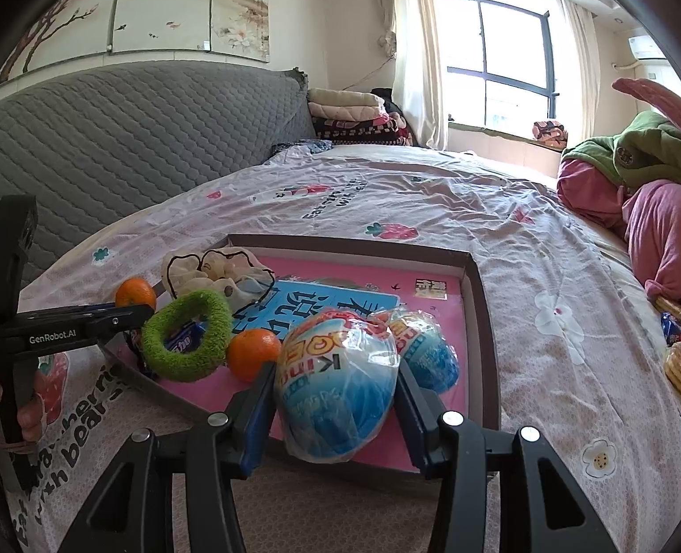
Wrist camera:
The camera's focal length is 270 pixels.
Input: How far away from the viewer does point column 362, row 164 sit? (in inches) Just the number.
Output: 32.0
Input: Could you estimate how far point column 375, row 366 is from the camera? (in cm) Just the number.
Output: 9.1
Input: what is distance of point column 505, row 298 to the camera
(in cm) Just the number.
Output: 24.1
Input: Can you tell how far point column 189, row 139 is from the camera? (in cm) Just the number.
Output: 79.7
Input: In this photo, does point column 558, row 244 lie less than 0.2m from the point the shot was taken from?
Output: No
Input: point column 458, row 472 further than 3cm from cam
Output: Yes
